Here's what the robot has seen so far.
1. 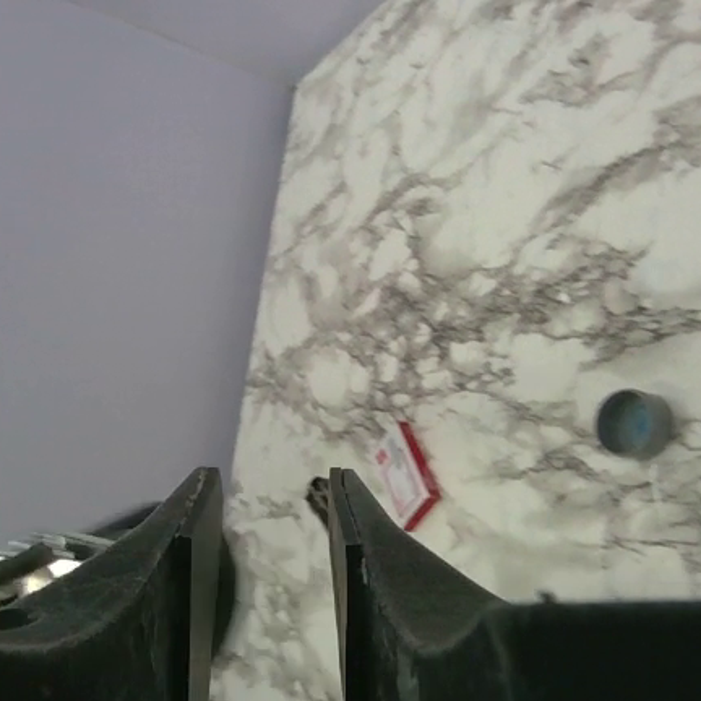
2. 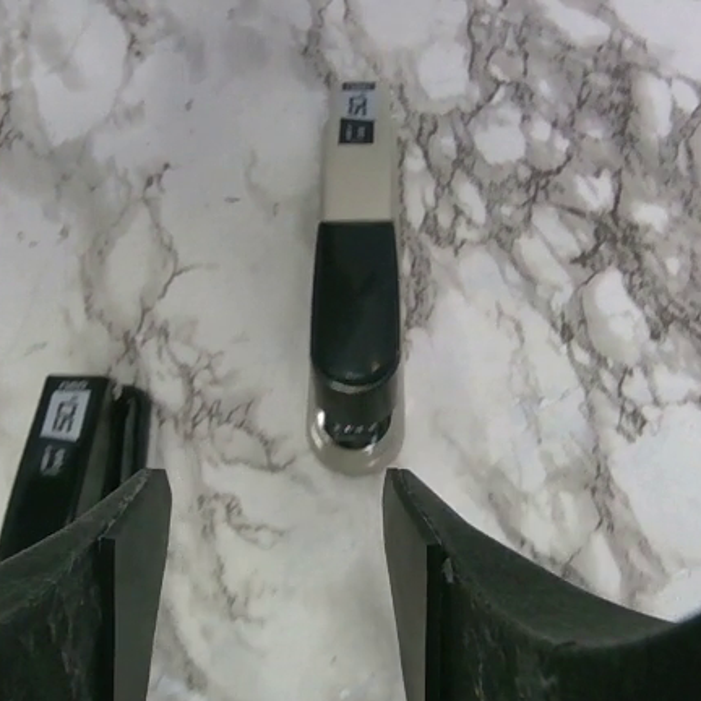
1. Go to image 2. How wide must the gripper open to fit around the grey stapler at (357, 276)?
I'd put it at 0.026 m.
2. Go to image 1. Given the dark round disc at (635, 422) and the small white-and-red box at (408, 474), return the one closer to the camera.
That would be the dark round disc.
